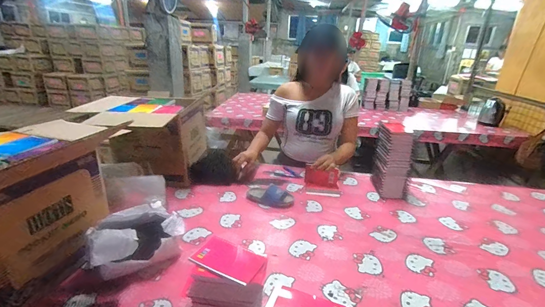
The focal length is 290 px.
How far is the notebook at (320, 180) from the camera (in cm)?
114.0
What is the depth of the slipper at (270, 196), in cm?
105.8
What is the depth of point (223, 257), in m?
0.557
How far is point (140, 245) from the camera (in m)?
0.656
